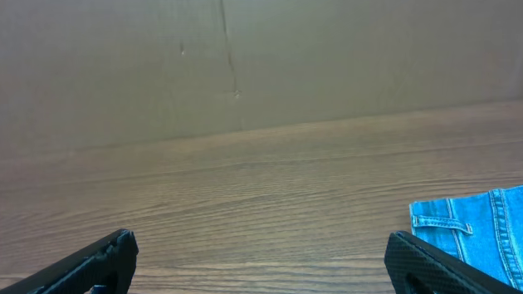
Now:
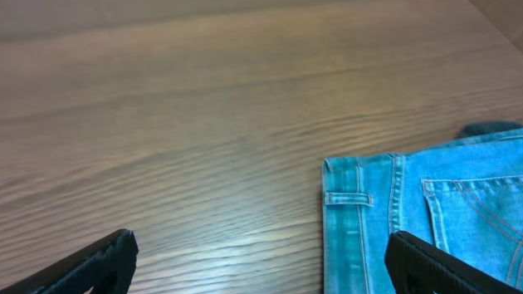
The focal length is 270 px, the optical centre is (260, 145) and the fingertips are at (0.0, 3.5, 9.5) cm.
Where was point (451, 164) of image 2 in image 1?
out of view
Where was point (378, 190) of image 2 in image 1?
[478, 221]
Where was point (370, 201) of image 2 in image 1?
[469, 228]
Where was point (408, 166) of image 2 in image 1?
[511, 197]
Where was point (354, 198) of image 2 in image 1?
[447, 222]
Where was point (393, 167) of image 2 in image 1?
[491, 197]
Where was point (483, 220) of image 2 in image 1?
out of view
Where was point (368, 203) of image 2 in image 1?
[466, 230]
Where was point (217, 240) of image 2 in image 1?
[302, 259]
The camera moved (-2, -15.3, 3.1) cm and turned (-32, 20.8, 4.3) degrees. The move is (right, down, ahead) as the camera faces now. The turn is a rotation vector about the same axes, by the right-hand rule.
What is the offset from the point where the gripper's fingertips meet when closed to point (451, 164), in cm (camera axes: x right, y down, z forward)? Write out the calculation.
Match in image 1: out of view, so can't triangulate
Depth by eye ≈ 27.7 cm
Right of the camera ≈ 19.8 cm
Down from the camera ≈ 1.9 cm
From the fingertips = (right, down, depth) − fingertips = (19.8, 1.9, 27.7) − (0.0, 3.5, 9.5) = (19.8, -1.6, 18.2) cm
Would the fingertips close on that exact spot? no
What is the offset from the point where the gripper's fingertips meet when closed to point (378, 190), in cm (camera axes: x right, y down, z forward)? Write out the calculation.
Match in image 1: (478, 221)
Lens distortion: small
With the camera's turn undone = (478, 221) rotated by (32, -20.8, -4.3) degrees = (348, 54)
Parallax in y = 54 − 190 = -136 px
Pixels from centre = 54 − 145 = -91 px
Depth = (focal length × move down − pixels from centre × move ahead) / parallax = (270 × (-15.3) − (-91) × 3.1) / (-136) = (-4131 − (-282.1)) / (-136) = -3848.9 / (-136) = 28.3 cm
Right of the camera = (x − centre x) × depth / focal length = (378 − 260) × 28.3 / 270 = 12.4 cm
Down from the camera = (y − centre y) × depth / focal length = (190 − 145) × 28.3 / 270 = 4.7 cm
From the fingertips = (right, down, depth) − fingertips = (12.4, 4.7, 28.3) − (0.0, 3.5, 9.5) = (12.4, 1.2, 18.8) cm
Would the fingertips close on that exact spot? no
